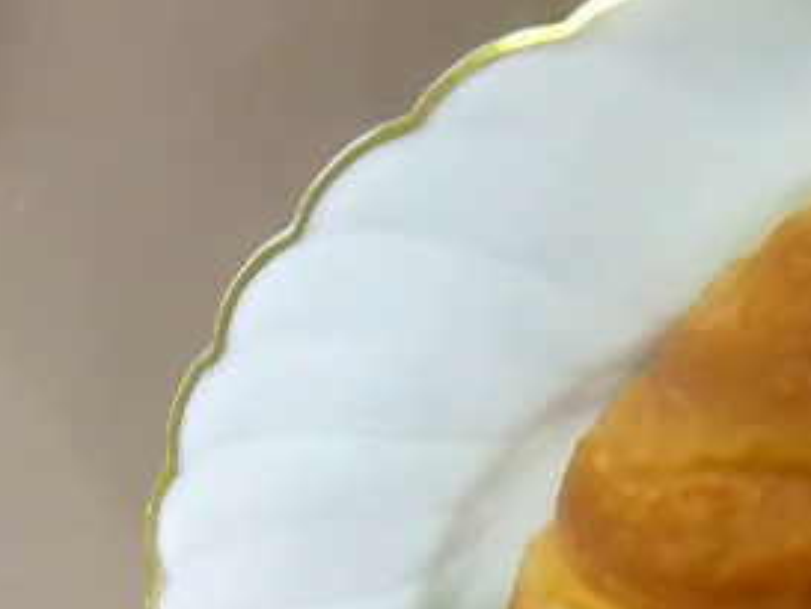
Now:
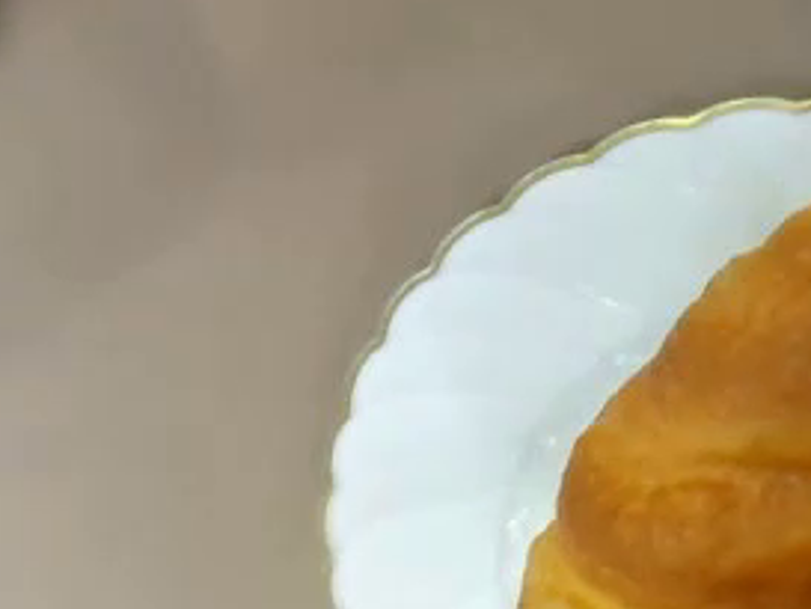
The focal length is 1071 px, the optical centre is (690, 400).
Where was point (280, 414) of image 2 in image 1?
[93, 460]
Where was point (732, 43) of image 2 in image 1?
out of view
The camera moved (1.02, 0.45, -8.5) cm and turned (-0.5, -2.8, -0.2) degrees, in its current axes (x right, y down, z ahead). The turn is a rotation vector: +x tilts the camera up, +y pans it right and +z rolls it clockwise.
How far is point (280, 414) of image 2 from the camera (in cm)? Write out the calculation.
Match in image 1: (93, 460)
Lens distortion: too large to triangulate
Depth by eye ≈ 23.8 cm
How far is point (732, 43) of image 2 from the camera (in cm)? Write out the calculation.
Match in image 1: out of view, so can't triangulate
Depth by eye ≈ 19.1 cm
